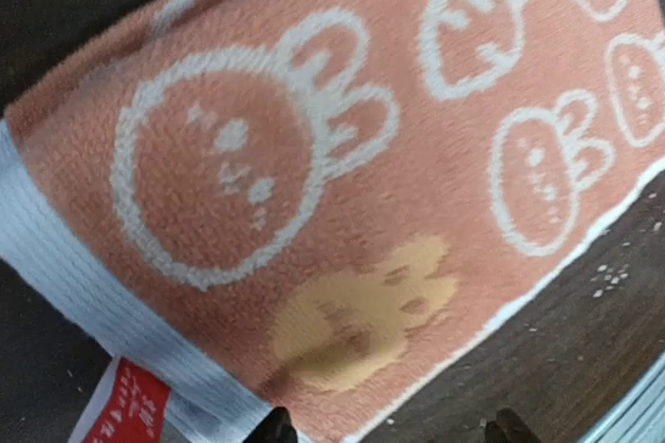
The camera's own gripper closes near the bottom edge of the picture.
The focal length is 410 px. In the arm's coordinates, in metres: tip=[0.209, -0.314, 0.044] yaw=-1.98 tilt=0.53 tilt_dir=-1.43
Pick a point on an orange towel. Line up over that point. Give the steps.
Orange towel: pixel (322, 163)
Where the gripper would land: (350, 378)
Gap right in the image: about -0.007 m
Gap up in the image: about 0.064 m
Image right, in the arm's axes = (cos(yaw), sin(yaw)) = (cos(-1.98), sin(-1.98)) = (-0.398, -0.917)
Image up, in the arm's axes = (-sin(yaw), cos(yaw)) = (0.917, -0.398)
Move = gap right * image right + gap up * image up = -0.007 * (-0.398, -0.917) + 0.064 * (0.917, -0.398) = (0.061, -0.019) m
Target = tip + move = (0.209, -0.314) + (0.061, -0.019) = (0.270, -0.333) m
Length of the move = sqrt(0.061^2 + (-0.019)^2) = 0.064 m
Lined up to begin with (within 0.02 m)? 0.064 >= 0.02, so no
